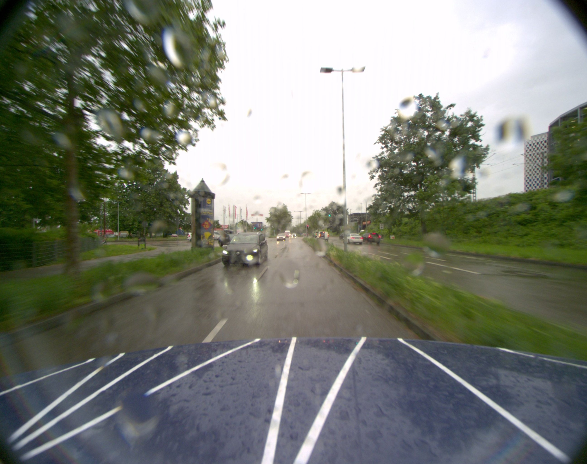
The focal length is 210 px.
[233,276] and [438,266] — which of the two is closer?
[233,276]

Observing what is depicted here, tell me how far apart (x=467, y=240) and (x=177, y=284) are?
1212 inches

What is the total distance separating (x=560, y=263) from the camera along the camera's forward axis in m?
10.1

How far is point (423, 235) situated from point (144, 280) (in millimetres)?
36702

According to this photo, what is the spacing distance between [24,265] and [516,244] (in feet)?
112

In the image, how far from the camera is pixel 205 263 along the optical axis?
10.5 metres

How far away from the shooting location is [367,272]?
5979 mm

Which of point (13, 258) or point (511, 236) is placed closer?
point (13, 258)

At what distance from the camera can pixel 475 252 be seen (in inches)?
604

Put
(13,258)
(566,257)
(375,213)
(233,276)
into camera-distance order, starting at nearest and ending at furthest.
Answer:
(233,276), (13,258), (566,257), (375,213)

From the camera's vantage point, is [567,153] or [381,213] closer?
[567,153]

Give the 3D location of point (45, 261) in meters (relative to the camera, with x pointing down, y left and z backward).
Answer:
(1.49, 13.81, -11.42)

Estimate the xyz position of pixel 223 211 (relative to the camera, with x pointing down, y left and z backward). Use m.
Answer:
(-8.71, 26.67, -77.56)

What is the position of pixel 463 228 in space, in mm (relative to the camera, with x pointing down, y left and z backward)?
(-804, -22417, -27331)

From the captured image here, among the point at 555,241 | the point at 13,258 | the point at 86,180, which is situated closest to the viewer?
the point at 86,180

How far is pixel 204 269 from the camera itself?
9.80 metres

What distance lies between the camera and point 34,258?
10.5 metres

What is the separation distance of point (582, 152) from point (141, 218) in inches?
2771

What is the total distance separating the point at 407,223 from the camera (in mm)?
45154

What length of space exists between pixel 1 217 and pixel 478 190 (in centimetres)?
8750

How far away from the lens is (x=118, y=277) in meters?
5.91

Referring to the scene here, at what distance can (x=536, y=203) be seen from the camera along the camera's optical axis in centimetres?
2176

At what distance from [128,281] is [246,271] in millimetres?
4266
